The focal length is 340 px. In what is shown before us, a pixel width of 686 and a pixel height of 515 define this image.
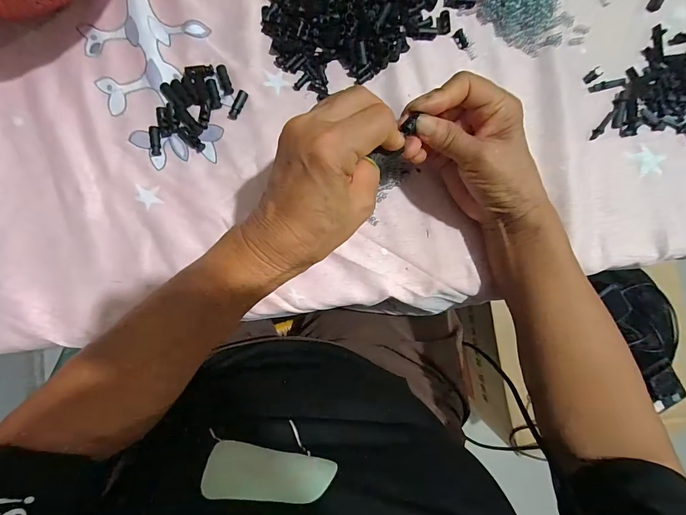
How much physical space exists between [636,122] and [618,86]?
3.9cm

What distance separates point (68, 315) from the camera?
11.73 inches

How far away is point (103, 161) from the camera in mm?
307

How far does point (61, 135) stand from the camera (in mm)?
306

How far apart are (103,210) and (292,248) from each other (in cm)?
20.5

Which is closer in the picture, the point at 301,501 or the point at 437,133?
the point at 301,501

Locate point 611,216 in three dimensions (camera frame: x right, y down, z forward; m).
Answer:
(0.252, -0.039, 0.323)

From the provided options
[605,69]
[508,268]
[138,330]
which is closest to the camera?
[138,330]

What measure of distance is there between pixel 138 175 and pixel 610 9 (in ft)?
1.54

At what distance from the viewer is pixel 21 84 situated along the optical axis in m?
0.31

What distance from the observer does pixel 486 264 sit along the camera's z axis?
31.9 cm

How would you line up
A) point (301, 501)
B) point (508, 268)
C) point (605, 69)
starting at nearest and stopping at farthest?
point (301, 501) < point (508, 268) < point (605, 69)

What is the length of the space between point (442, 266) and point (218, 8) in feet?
1.03

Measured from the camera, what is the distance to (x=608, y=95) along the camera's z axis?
329 mm

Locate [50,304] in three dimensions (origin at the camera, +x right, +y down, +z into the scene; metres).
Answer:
(-0.253, 0.041, 0.297)

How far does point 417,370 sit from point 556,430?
16.0 centimetres

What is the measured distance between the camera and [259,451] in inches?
8.73

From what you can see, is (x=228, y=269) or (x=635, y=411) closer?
(x=228, y=269)

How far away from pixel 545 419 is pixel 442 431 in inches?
3.34

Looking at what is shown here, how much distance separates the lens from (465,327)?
0.66m

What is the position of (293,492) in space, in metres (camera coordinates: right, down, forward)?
(-0.028, 0.133, 0.194)

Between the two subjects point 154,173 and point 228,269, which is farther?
point 154,173

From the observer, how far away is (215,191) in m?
0.31
